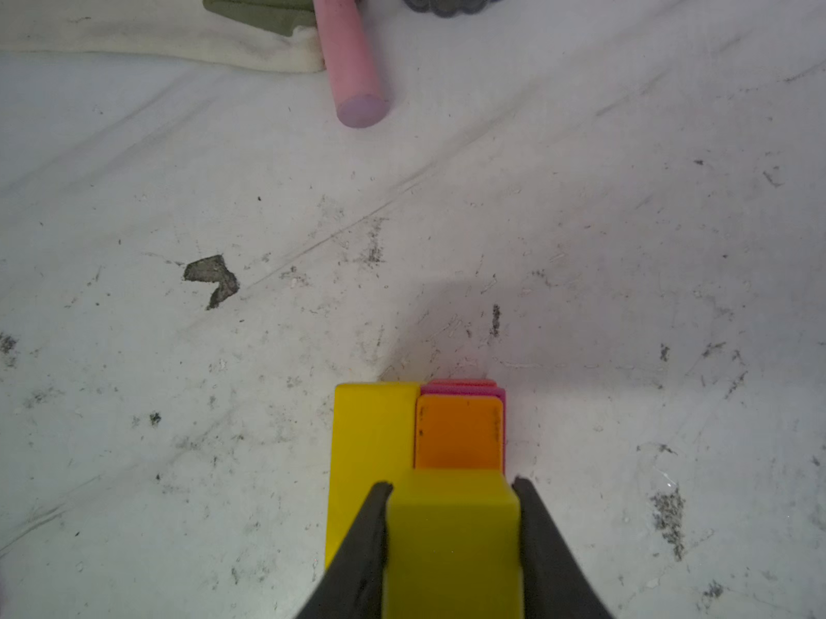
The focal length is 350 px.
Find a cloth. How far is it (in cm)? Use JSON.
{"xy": [132, 27], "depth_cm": 20.7}
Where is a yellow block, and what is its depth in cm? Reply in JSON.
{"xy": [453, 574], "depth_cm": 7.5}
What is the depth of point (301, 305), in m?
0.185
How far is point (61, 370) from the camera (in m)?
0.186
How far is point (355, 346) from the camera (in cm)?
18.0
